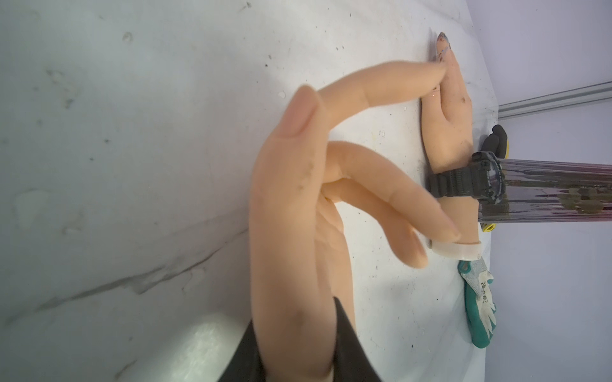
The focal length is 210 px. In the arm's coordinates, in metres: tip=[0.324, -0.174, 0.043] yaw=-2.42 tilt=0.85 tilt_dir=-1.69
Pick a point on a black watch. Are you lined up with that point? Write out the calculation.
Black watch: pixel (477, 180)
Going straight down, the gripper lands at: (267, 289)
Gap right in the picture ≈ 0.215 m
Gap up in the picture ≈ 0.064 m
Picture right, in the arm's axes = (cos(yaw), sin(yaw)) = (cos(-2.42), sin(-2.42)) = (-0.751, -0.661)
Picture up, in the arm's axes = (-sin(yaw), cos(yaw)) = (0.661, -0.751)
Move = gap right × picture right + gap up × picture up = 0.215 × (-0.751, -0.661) + 0.064 × (0.661, -0.751) = (-0.119, -0.190) m
New position = tip + move = (0.324, -0.174) + (-0.119, -0.190) = (0.205, -0.364) m
Distance to move = √((-0.119)² + (-0.190)²) = 0.224 m
Lined up (within 0.02 m)? 0.224 ≥ 0.02, so no
